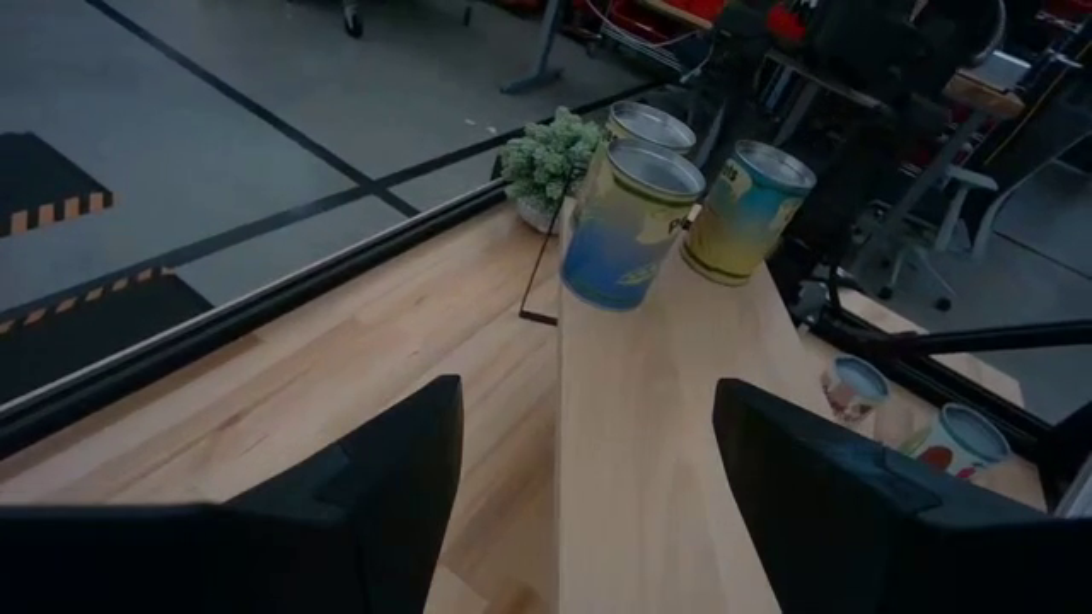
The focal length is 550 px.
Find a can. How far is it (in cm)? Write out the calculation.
Position in the image: (763, 185)
Edges: (708, 277), (782, 152)
Size in the image = sqrt((782 - 708)^2 + (277 - 152)^2) = 145 px
Real size ≈ 11.4 cm
Distance from the camera = focal length * real size / size in the image = 550 * 11.4 / 145 = 43.2 cm
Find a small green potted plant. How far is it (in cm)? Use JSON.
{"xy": [543, 156], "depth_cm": 64.3}
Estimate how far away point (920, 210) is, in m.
2.912
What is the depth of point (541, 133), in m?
0.672
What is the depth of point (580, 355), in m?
0.349
